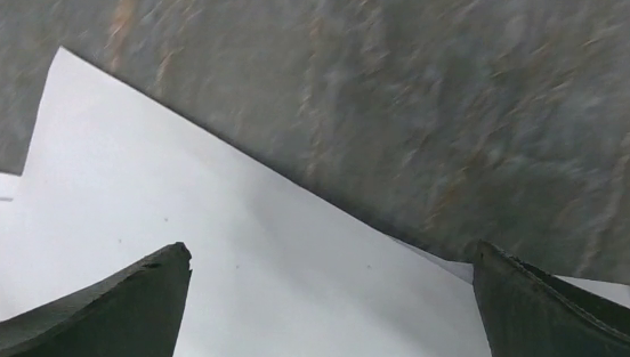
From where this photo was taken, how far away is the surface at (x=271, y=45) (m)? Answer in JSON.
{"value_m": 0.183}
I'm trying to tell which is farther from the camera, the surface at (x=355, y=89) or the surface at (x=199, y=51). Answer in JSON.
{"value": "surface at (x=199, y=51)"}
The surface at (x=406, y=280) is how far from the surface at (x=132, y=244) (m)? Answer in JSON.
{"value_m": 0.121}
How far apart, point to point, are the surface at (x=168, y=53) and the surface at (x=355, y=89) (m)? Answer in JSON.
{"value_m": 0.084}
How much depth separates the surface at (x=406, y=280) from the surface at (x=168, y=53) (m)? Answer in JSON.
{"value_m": 0.043}
